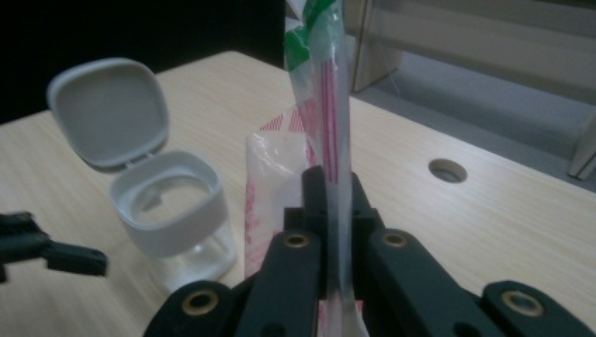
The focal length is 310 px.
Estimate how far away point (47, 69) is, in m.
0.700
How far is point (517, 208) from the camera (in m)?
0.366
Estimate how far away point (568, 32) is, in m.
1.286
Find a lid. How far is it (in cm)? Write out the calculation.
Location: (106, 101)
Edge pixels: (89, 61), (132, 159)
Apparent size = √((132 - 89)² + (159 - 61)²) = 107 px
Actual size ≈ 7.9 cm
Depth = focal length · actual size / apparent size = 310 · 7.9 / 107 = 22.9 cm
